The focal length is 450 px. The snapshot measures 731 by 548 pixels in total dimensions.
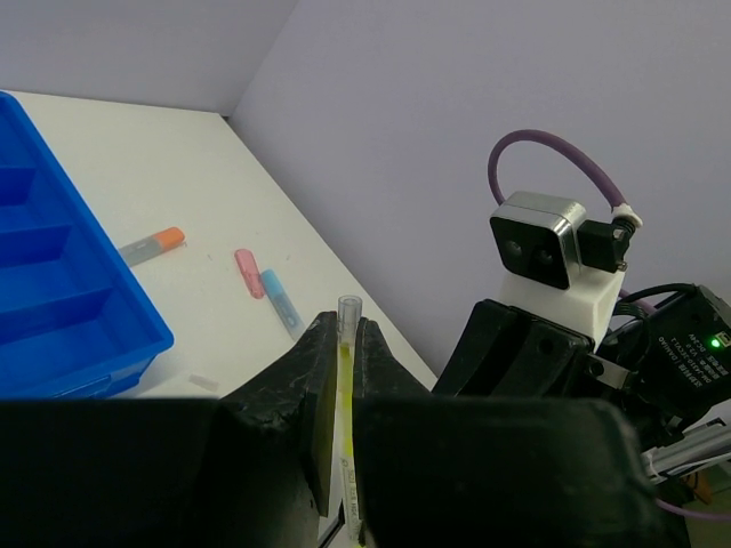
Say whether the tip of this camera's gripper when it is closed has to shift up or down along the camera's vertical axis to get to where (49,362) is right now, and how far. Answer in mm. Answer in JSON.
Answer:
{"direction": "down", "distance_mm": 61}

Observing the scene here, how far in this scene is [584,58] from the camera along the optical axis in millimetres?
627

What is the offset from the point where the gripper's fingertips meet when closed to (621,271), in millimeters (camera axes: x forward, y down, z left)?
(60, -20, -127)

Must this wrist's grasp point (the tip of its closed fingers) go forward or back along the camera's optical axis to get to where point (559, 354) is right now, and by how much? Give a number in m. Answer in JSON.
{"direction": "forward", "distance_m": 0.053}

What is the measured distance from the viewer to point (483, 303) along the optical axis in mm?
233

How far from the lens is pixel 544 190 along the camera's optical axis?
2.267 ft

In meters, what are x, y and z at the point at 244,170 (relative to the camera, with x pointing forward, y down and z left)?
(0.838, -0.201, 0.225)

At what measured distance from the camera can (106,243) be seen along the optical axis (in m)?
0.435

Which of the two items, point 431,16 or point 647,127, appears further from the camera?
point 431,16

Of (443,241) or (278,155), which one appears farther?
(278,155)

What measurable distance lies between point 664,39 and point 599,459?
0.738 meters

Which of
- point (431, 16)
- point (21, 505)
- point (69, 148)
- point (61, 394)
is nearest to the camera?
point (21, 505)

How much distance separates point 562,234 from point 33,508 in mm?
210

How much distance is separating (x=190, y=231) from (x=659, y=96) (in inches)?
26.49

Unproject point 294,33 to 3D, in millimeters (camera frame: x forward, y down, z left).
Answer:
(833, -458, 134)

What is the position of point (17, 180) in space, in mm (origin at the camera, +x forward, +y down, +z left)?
(463, -102, 363)

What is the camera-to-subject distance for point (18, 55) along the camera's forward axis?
57.3cm

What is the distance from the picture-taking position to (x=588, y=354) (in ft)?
0.667

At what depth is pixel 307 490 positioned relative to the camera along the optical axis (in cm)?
7.2

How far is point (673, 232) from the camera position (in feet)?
2.046

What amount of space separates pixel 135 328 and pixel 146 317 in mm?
24

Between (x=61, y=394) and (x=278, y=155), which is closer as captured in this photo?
(x=61, y=394)

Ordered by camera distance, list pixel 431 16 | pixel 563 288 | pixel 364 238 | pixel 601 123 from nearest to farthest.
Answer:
pixel 563 288, pixel 601 123, pixel 431 16, pixel 364 238

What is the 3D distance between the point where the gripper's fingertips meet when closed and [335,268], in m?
0.678

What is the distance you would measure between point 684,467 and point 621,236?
671 millimetres

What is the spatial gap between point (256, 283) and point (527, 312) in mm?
487

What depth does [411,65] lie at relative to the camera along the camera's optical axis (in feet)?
2.440
